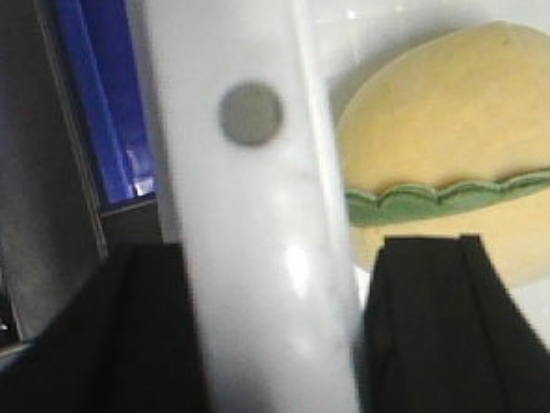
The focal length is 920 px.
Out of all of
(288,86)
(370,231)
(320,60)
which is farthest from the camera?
(320,60)

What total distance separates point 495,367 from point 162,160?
35 mm

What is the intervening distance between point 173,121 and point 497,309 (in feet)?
0.126

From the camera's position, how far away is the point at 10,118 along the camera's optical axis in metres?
0.327

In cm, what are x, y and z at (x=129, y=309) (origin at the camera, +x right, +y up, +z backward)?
(-1.5, -1.0, -9.5)

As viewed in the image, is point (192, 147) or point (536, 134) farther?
point (536, 134)

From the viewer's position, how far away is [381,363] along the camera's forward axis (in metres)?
0.088

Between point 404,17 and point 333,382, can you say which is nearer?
point 333,382

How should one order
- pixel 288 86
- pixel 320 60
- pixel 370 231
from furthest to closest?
pixel 320 60 → pixel 370 231 → pixel 288 86

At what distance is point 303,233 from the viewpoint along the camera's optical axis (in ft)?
0.264

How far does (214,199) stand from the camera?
0.079 metres

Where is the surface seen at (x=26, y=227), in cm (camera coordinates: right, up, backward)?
(-8.9, -0.7, -33.5)

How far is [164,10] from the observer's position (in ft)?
0.249

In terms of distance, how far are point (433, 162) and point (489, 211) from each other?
2.0 cm

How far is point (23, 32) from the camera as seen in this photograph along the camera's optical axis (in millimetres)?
332

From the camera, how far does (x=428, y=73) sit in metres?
0.267

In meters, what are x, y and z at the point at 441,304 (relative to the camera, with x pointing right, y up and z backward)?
(0.016, -0.010, -0.092)

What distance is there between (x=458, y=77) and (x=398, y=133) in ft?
0.087

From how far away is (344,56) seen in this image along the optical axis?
0.294 meters

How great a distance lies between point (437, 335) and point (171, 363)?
0.082ft

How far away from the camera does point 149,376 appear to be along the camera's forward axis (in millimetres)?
88

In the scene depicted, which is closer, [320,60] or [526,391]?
[526,391]
